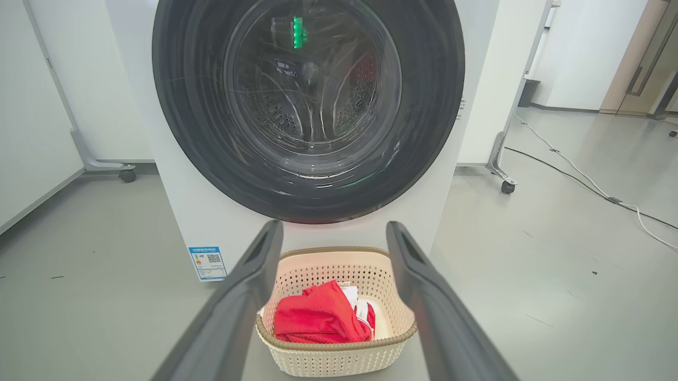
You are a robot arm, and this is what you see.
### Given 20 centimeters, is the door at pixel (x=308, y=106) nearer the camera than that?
No.

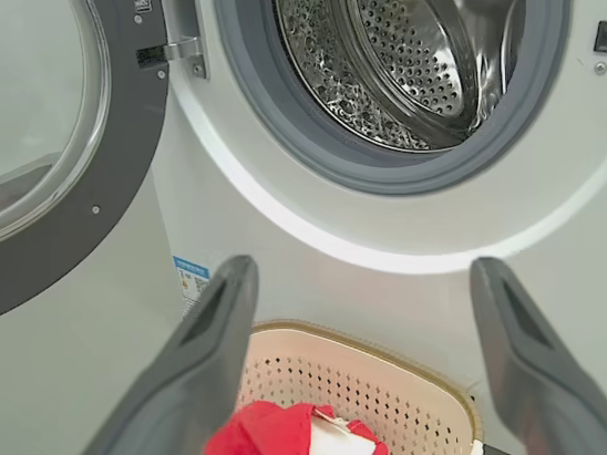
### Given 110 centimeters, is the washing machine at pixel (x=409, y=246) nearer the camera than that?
Yes.

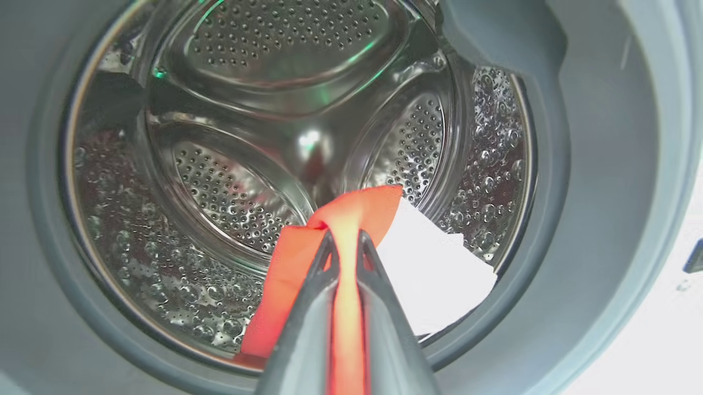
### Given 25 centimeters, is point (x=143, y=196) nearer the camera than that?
No.

